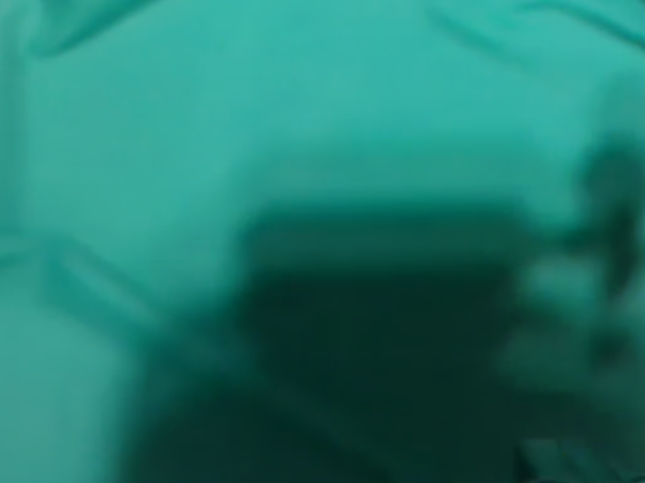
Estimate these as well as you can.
**Range to pixel <147, 64>, in centimetres?**
40.5 centimeters

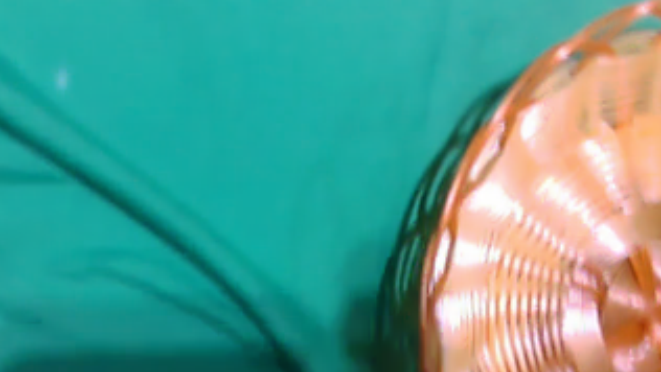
**Range to pixel <360, 270>, in centimetres?**
32.9 centimeters

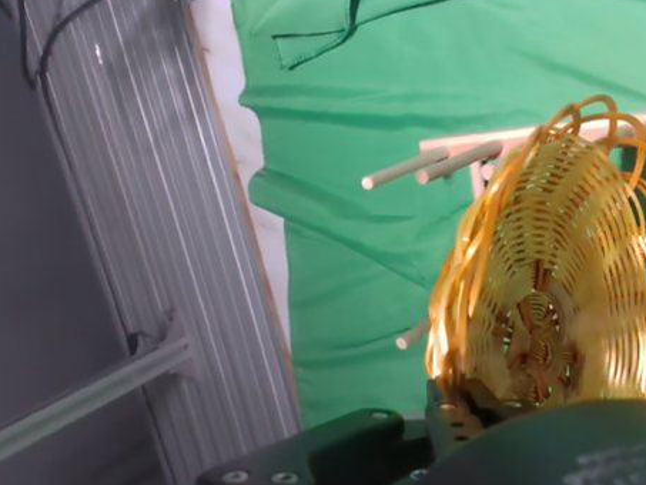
**Range to pixel <123, 445>, in centimetres?**
116.8 centimeters

